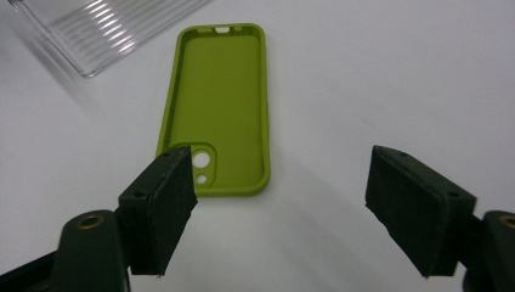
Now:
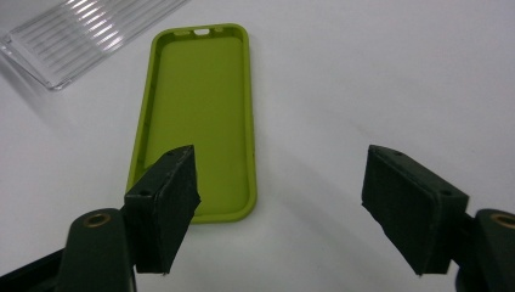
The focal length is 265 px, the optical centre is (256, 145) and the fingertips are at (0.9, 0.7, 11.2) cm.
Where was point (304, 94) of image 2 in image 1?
[313, 90]
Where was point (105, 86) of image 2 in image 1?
[133, 75]
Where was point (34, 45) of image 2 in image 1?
[70, 37]
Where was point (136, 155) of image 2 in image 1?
[163, 136]
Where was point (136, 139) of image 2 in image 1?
[163, 122]
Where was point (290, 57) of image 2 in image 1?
[302, 56]
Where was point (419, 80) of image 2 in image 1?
[420, 80]
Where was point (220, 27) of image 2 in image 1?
[239, 26]
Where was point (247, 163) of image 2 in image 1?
[263, 145]
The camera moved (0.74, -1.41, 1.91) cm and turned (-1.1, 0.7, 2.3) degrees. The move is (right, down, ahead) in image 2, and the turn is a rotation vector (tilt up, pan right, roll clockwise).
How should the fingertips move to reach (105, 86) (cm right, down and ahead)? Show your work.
Match in image 1: (133, 75)
Lens distortion: small
With the camera's turn undone = (133, 75) rotated by (1.1, -0.7, -2.3) degrees = (126, 74)
Parallax in x = 126 − 105 = 21 px
Pixels from centre = 126 − 256 = -130 px
Depth = (focal length × move right − pixels from centre × move ahead) / parallax = (265 × 0.74 − (-130) × 1.91) / 21 = (196.1 − (-248.3)) / 21 = 444.4 / 21 = 21.2 cm
Right of the camera ≈ -12.3 cm
Down from the camera ≈ -4.7 cm
Offset = (right, down, depth) − fingertips = (-12.3, -4.7, 21.2) − (0.9, 0.7, 11.2) = (-13.2, -5.4, 10.0) cm
Would closing now pinch that exact spot? no
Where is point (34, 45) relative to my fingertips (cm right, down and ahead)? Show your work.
Match in image 1: (70, 37)
Lens distortion: small
With the camera's turn undone = (70, 37) rotated by (1.1, -0.7, -2.3) degrees = (59, 38)
Parallax in x = 59 − 34 = 25 px
Pixels from centre = 59 − 256 = -197 px
Depth = (focal length × move right − pixels from centre × move ahead) / parallax = (265 × 0.74 − (-197) × 1.91) / 25 = (196.1 − (-376.27)) / 25 = 572.37 / 25 = 22.9 cm
Right of the camera ≈ -19.4 cm
Down from the camera ≈ -8.7 cm
Offset = (right, down, depth) − fingertips = (-19.4, -8.7, 22.9) − (0.9, 0.7, 11.2) = (-20.3, -9.4, 11.7) cm
Would closing now pinch that exact spot? no
